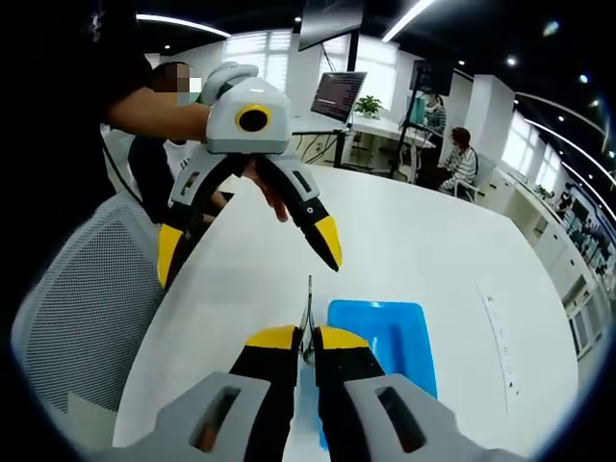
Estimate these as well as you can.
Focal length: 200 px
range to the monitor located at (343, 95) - 66.1 centimetres
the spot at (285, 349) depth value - 8.0 centimetres
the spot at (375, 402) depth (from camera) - 4.4 centimetres
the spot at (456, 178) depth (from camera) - 153.4 centimetres
